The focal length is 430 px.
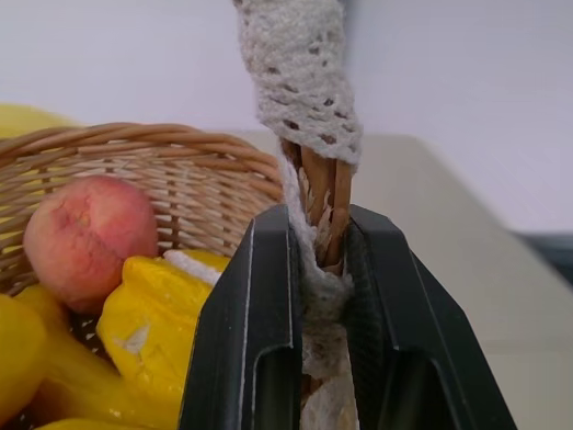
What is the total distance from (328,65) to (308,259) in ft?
0.110

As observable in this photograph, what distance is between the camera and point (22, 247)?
224 mm

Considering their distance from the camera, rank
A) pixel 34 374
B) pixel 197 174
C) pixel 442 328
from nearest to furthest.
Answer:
pixel 442 328 < pixel 34 374 < pixel 197 174

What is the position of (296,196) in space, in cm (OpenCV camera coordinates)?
(0.2, -0.3, 7.7)

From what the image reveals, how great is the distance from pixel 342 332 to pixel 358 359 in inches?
0.46

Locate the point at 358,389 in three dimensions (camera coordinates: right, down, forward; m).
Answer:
(0.012, 0.029, 0.072)

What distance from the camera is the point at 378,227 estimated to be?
3.07 inches

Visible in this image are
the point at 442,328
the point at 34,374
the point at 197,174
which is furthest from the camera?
the point at 197,174

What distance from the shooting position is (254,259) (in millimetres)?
69

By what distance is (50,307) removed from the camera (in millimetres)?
199

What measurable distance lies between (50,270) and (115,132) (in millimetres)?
86

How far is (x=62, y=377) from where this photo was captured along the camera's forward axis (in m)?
0.170

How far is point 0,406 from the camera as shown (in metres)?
0.150

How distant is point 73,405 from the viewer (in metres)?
0.166

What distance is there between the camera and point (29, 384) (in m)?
0.159

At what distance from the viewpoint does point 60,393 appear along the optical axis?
16.7cm

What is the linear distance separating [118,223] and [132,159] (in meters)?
0.046

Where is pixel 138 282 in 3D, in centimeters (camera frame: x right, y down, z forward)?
(-6.5, 2.9, 18.8)

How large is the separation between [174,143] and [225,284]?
0.621ft

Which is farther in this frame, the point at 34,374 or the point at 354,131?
the point at 34,374

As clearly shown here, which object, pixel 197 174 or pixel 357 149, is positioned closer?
pixel 357 149
